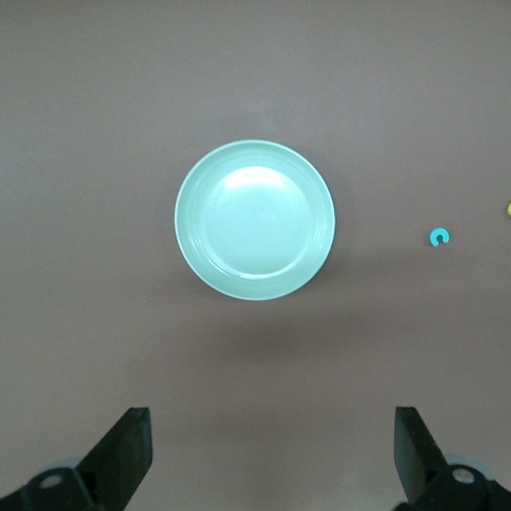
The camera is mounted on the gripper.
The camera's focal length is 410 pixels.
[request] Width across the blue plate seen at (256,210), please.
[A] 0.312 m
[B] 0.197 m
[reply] [B]
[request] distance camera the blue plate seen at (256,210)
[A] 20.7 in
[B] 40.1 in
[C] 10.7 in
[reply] [A]
